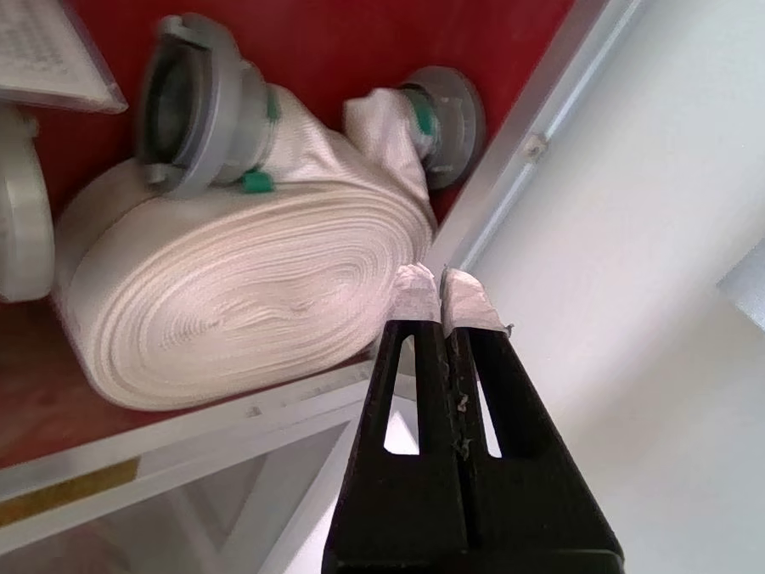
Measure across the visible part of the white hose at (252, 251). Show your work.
Physical span ≈ 28.5 cm
Edge pixels: (70, 340), (421, 170)
Span in pixels = sqrt((421 - 70)^2 + (340 - 170)^2) = 390 px
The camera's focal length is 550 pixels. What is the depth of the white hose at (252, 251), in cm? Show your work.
Distance from the camera = focal length * physical span / span in pixels = 550 * 28.5 / 390 = 40.2 cm
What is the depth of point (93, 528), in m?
0.439
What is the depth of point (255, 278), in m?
0.401
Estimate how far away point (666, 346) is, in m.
0.404
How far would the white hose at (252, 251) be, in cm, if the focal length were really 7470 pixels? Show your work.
Distance from the camera = focal length * physical span / span in pixels = 7470 * 28.5 / 390 = 545.9 cm
